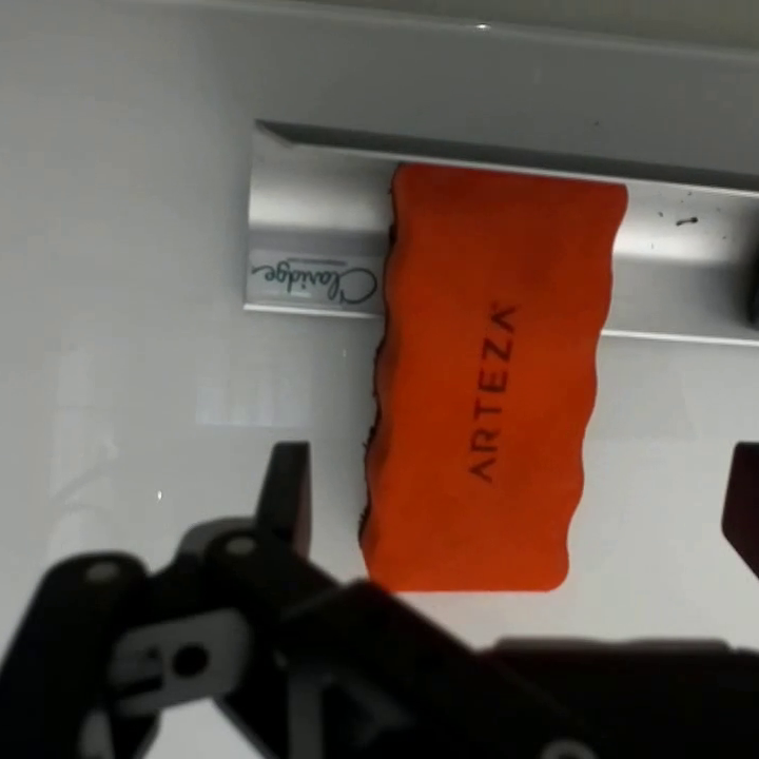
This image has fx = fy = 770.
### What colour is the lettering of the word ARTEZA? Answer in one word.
Black

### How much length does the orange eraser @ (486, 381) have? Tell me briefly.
Looks like 10.6 cm.

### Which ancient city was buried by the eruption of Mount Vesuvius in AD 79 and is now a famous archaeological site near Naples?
Pompeii

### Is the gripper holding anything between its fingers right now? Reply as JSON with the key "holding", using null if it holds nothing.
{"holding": null}

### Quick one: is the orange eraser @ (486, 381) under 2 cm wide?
no

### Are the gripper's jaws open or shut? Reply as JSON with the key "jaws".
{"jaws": "open"}

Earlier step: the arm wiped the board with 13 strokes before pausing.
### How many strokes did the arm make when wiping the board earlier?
13 strokes

